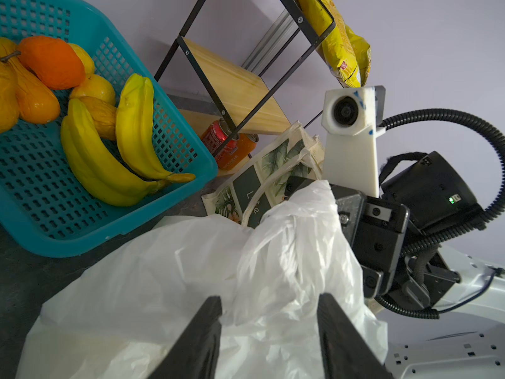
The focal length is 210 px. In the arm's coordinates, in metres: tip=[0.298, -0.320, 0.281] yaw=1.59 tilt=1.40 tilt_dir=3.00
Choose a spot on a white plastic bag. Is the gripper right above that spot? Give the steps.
White plastic bag: pixel (240, 259)
Spot straight below the gripper: (261, 310)
Error right in the image ≈ -0.014 m
Error up in the image ≈ 0.018 m
Image right, in the arm's axes = (cos(yaw), sin(yaw)) = (cos(1.59), sin(1.59)) = (-0.019, 1.000)
Image up, in the arm's axes = (-sin(yaw), cos(yaw)) = (-1.000, -0.019)
Move = error right × image right + error up × image up = -0.014 × (-0.019, 1.000) + 0.018 × (-1.000, -0.019) = (-0.018, -0.014) m
New position = tip + move = (0.298, -0.320) + (-0.018, -0.014) = (0.280, -0.334) m
Length of the move = √((-0.018)² + (-0.014)²) = 0.023 m
Lined up (within 0.02 m)? 0.023 ≥ 0.02, so no
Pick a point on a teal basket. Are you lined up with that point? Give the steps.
Teal basket: pixel (14, 169)
Spot straight below the gripper: (261, 310)
Error right in the image ≈ -0.188 m
Error up in the image ≈ 0.180 m
Image right, in the arm's axes = (cos(yaw), sin(yaw)) = (cos(1.59), sin(1.59)) = (-0.019, 1.000)
Image up, in the arm's axes = (-sin(yaw), cos(yaw)) = (-1.000, -0.019)
Move = error right × image right + error up × image up = -0.188 × (-0.019, 1.000) + 0.180 × (-1.000, -0.019) = (-0.176, -0.191) m
New position = tip + move = (0.298, -0.320) + (-0.176, -0.191) = (0.122, -0.511) m
Length of the move = √((-0.176)² + (-0.191)²) = 0.260 m
Lined up (within 0.02 m)? 0.260 ≥ 0.02, so no
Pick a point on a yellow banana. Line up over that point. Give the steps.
Yellow banana: pixel (103, 175)
Spot straight below the gripper: (261, 310)
Error right in the image ≈ -0.106 m
Error up in the image ≈ 0.190 m
Image right, in the arm's axes = (cos(yaw), sin(yaw)) = (cos(1.59), sin(1.59)) = (-0.019, 1.000)
Image up, in the arm's axes = (-sin(yaw), cos(yaw)) = (-1.000, -0.019)
Move = error right × image right + error up × image up = -0.106 × (-0.019, 1.000) + 0.190 × (-1.000, -0.019) = (-0.188, -0.110) m
New position = tip + move = (0.298, -0.320) + (-0.188, -0.110) = (0.110, -0.430) m
Length of the move = √((-0.188)² + (-0.110)²) = 0.218 m
Already lined up (within 0.02 m)? 0.218 ≥ 0.02, so no
